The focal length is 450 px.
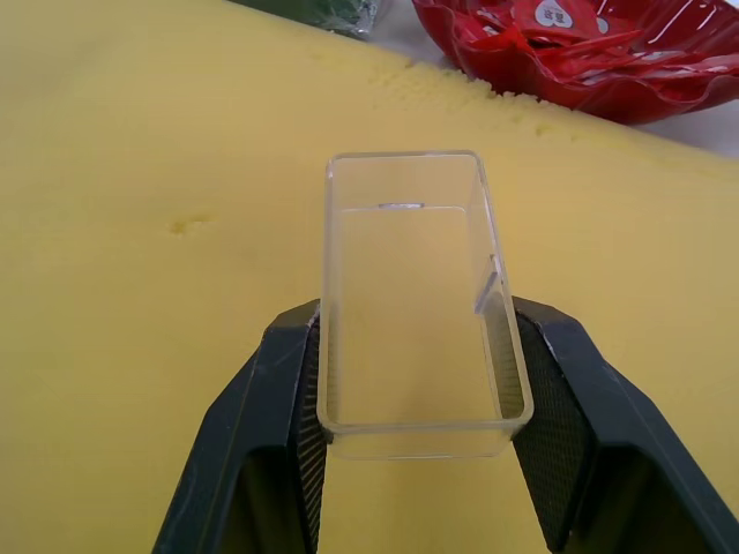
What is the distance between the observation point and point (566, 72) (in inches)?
10.32

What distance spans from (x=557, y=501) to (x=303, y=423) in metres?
0.040

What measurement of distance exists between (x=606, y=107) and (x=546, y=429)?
25.3 centimetres

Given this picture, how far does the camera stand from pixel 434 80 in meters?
0.263

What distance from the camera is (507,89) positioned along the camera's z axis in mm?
265

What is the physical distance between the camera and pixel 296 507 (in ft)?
0.205

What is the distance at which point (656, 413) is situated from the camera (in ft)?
0.198

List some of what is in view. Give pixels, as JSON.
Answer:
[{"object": "clear cover", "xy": [413, 296]}]

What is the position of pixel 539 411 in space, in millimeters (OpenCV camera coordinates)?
(27, 22, 71)

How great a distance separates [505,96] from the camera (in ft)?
0.846

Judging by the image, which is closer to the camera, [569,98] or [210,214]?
[210,214]

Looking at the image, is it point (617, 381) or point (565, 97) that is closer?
point (617, 381)

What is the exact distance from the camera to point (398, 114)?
236 millimetres

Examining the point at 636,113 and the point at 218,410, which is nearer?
the point at 218,410

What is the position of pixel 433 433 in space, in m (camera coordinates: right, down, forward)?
(0.011, 0.026, 0.074)

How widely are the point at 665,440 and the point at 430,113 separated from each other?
21.1cm

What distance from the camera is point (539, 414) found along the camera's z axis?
2.81 inches
